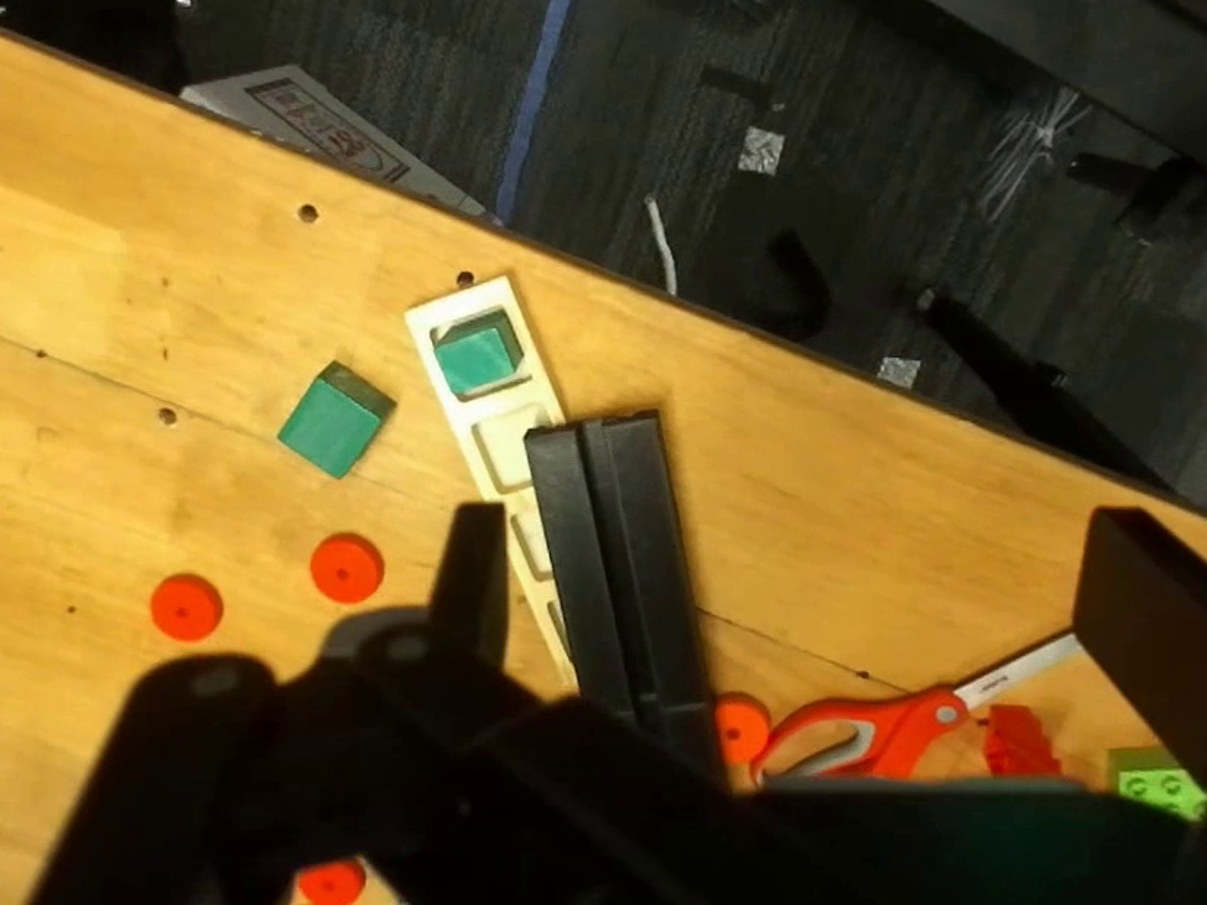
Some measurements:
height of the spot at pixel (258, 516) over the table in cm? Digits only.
0.0
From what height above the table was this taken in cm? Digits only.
50.1
